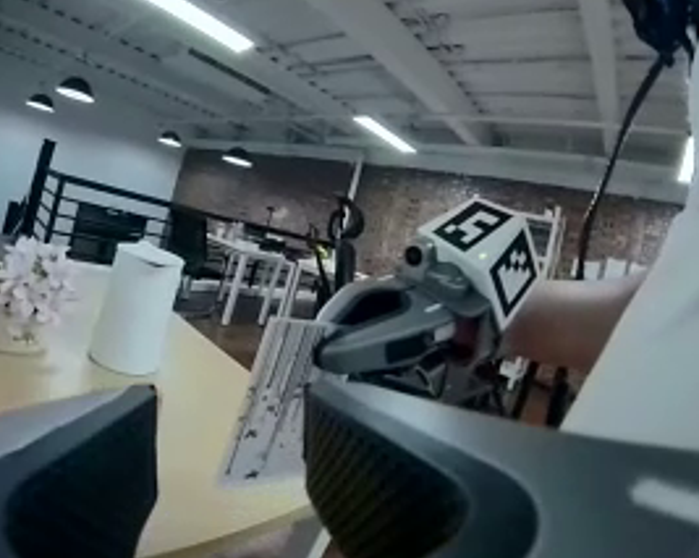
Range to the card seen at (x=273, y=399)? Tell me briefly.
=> Somewhere near 0.8 ft.
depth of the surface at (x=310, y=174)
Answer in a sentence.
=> It's roughly 15.4 ft from the lens.
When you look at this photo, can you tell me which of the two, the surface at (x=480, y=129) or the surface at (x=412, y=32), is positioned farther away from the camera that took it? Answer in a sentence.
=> That would be the surface at (x=480, y=129).
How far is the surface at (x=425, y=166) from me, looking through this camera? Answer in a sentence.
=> Its depth is about 16.2 ft.
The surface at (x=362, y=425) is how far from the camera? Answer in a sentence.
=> The surface at (x=362, y=425) sits about 0.3 ft away.
